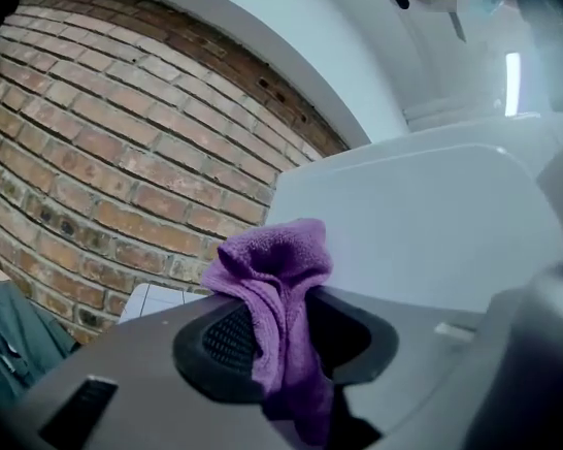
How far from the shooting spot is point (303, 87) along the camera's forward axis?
417mm

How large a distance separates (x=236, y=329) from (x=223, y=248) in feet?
0.14

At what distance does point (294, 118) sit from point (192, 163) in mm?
389

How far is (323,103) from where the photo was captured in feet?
1.52

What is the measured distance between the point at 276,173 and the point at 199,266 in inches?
12.70

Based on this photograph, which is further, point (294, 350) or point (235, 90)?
point (235, 90)

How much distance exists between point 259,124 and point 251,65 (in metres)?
0.23

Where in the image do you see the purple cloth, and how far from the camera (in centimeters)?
[274,262], 9.2 centimeters

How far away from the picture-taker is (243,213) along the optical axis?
1.271ft

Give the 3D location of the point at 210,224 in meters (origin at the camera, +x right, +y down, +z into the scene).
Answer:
(-0.160, 0.001, 0.337)

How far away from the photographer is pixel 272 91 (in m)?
0.41

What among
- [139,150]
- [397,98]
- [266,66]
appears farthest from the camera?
[397,98]

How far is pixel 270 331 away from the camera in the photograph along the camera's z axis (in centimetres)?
8.3

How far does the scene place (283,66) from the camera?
35.5cm

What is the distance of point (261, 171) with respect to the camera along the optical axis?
41.3cm

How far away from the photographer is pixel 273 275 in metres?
0.09

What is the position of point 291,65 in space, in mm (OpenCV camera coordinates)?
(33, -497, 346)

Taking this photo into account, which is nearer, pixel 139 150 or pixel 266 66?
pixel 139 150
